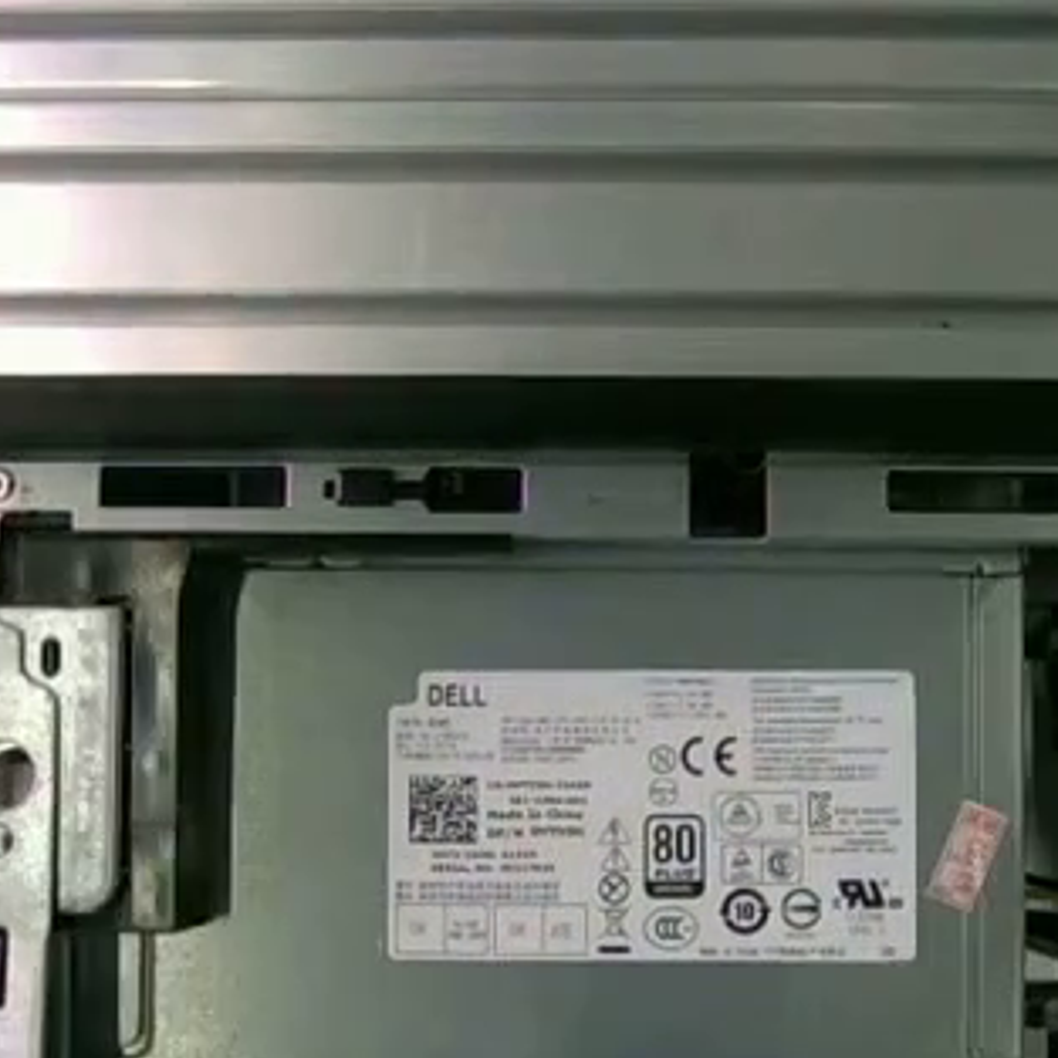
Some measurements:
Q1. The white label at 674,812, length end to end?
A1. 77 millimetres

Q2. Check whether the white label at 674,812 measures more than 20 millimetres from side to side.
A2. yes

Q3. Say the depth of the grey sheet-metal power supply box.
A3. 197 millimetres

